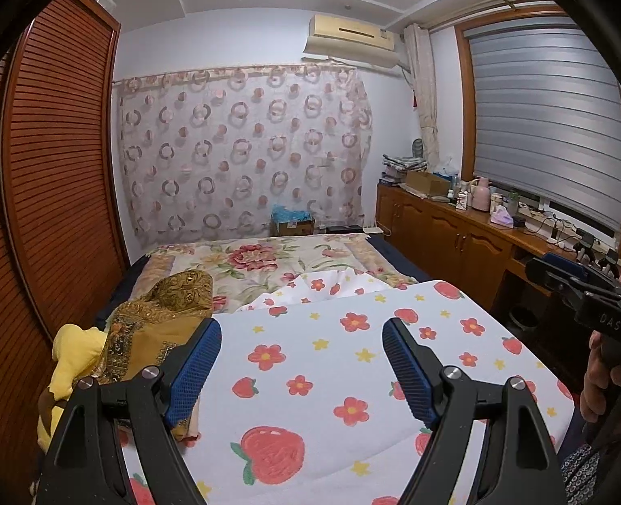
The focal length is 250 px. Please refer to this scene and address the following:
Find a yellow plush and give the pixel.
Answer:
(70,362)

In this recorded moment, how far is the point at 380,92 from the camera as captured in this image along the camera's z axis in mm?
1980

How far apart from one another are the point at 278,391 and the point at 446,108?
2.408 meters

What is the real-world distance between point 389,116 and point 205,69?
1723 mm

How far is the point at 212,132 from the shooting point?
176.1 centimetres

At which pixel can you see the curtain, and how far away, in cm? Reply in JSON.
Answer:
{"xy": [242, 156], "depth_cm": 191.4}

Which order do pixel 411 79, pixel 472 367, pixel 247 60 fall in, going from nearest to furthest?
pixel 472 367 → pixel 247 60 → pixel 411 79

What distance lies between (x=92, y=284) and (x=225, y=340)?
2.803 ft

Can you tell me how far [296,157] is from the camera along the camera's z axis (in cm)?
204.1

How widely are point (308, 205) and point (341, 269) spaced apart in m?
1.151

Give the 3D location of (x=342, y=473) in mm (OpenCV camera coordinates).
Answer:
(37, 232, 187)

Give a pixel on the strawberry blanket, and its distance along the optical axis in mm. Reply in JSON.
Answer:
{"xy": [348, 374], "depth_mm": 327}

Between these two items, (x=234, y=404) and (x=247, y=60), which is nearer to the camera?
(x=234, y=404)

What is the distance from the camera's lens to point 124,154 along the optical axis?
1.577 meters

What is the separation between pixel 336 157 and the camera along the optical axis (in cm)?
212.6

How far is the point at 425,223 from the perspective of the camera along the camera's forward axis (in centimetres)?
175.5

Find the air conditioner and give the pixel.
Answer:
[352, 38]

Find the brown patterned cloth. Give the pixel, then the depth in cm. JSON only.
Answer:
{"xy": [162, 330], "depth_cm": 29.2}

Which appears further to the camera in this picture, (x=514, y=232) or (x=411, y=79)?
(x=411, y=79)

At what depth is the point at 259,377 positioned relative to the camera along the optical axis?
0.316 m

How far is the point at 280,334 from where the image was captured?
0.404 m

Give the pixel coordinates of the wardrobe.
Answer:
(52, 188)

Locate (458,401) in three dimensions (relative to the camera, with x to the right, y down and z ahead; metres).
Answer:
(0.045, 0.044, 0.056)
